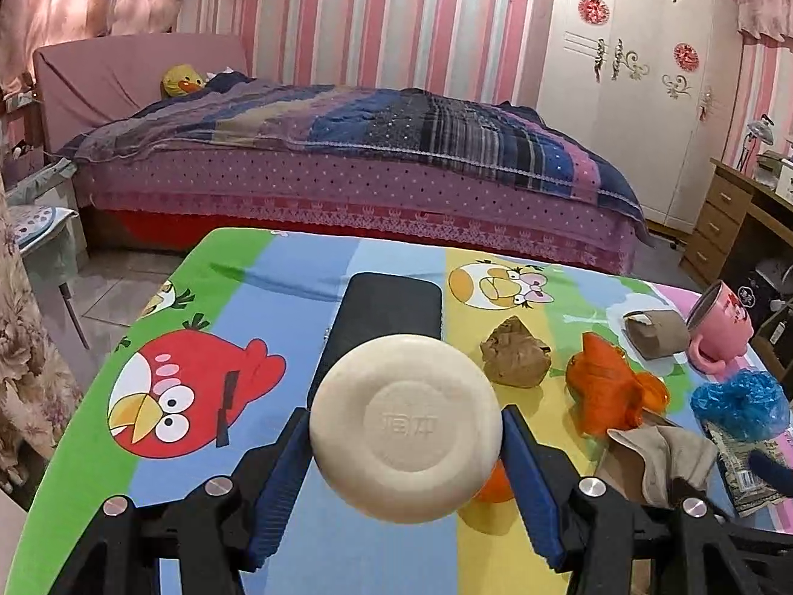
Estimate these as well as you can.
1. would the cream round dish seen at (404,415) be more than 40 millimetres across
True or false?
true
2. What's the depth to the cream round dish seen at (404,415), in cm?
roughly 10.5 centimetres
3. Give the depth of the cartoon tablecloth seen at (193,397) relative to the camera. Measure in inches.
roughly 8.6 inches
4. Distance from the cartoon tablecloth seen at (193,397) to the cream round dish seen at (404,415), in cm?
roughly 18.4 centimetres
